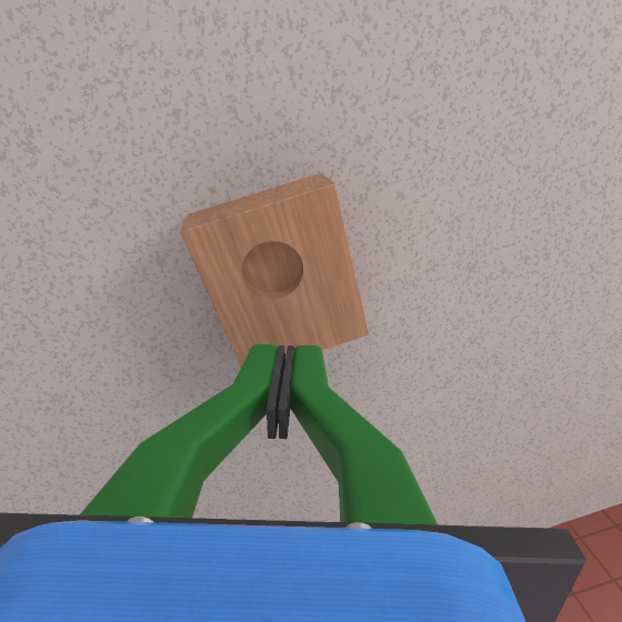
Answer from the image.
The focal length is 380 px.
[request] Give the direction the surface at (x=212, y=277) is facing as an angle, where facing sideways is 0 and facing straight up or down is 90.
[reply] about 90 deg
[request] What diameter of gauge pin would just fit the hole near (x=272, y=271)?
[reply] about 32 mm
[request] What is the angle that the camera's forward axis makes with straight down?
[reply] about 29 deg
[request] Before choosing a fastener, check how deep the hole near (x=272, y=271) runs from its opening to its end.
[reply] about 9 mm
